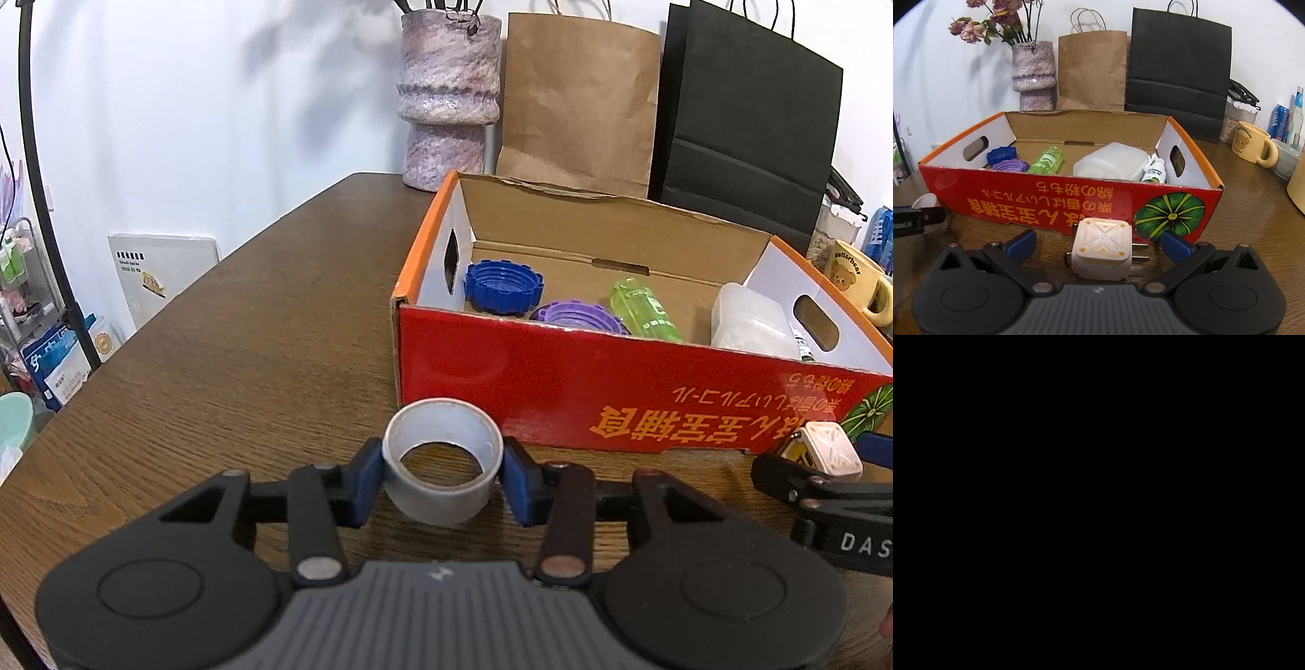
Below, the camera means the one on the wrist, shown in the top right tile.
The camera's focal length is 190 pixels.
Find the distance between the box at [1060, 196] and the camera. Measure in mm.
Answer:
149mm or so.
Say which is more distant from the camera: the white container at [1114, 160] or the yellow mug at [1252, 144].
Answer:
The more distant is the yellow mug.
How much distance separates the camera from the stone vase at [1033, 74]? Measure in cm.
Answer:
It's 44.2cm away.
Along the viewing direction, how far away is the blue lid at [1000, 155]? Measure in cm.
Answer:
Looks like 28.2cm.
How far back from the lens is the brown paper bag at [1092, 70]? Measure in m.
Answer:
I'd say 0.456m.
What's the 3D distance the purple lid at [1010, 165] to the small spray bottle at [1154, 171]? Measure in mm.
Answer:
Best guess: 195mm.
